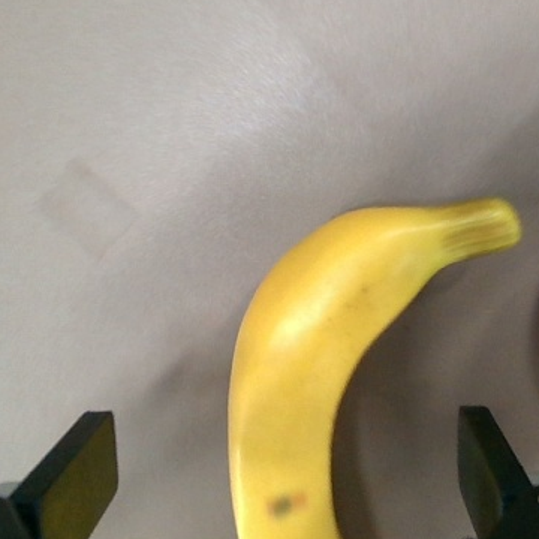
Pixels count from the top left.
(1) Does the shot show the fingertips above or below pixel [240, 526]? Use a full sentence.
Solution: The fingertips appear above pixel [240, 526] in the shot.
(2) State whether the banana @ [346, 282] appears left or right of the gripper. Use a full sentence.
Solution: To reach the banana @ [346, 282], the hand has to go right.
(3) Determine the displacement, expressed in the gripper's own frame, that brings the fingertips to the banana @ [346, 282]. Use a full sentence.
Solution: Measured from the fingertips in the tool frame, the banana @ [346, 282] lies 16 mm to the right, 39 mm up and 7 mm forward.
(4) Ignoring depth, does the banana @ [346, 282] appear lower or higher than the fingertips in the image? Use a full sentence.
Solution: In the image, the banana @ [346, 282] appears higher than the fingertips.
